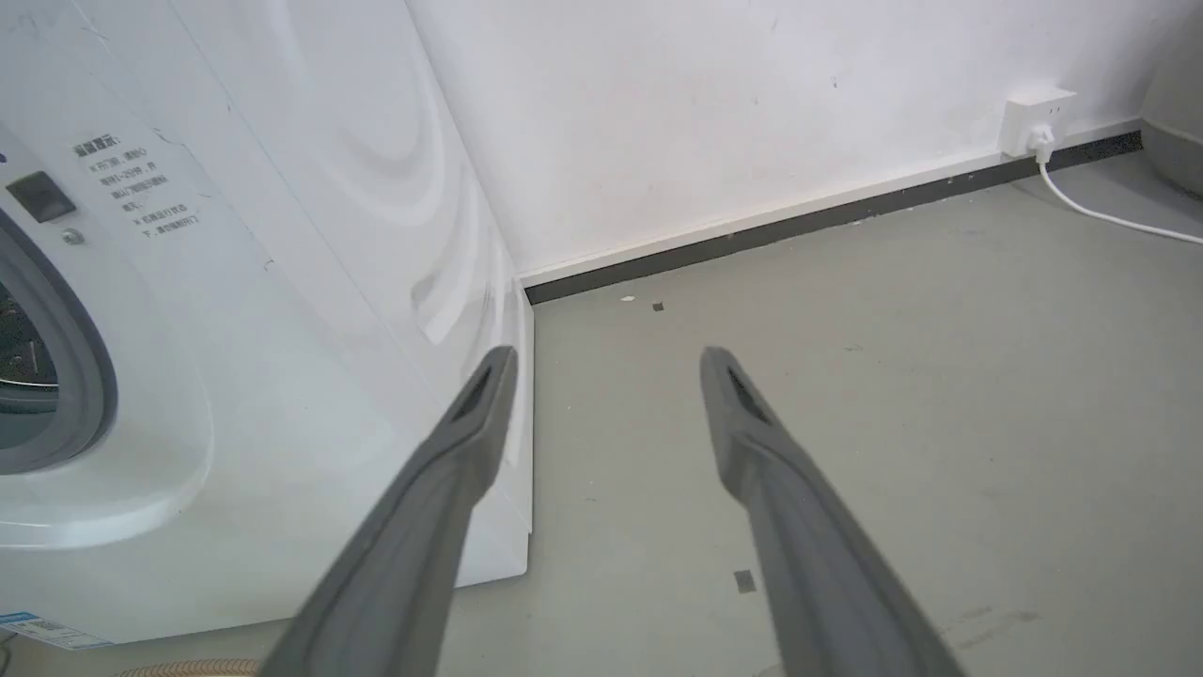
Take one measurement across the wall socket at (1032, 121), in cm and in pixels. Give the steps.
Actual span ≈ 10.0 cm
Edge pixels: (1004, 116), (1065, 128)
Span in pixels = sqrt((1065 - 1004)^2 + (128 - 116)^2) = 62 px
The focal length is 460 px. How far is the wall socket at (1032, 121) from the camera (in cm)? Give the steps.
Distance = focal length * actual span / span in pixels = 460 * 10.0 / 62 = 74.2 cm
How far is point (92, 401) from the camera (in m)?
0.294
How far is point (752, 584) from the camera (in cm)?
44.5
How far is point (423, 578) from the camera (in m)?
0.061
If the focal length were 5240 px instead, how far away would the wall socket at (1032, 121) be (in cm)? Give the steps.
Distance = focal length * actual span / span in pixels = 5240 * 10.0 / 62 = 845.2 cm
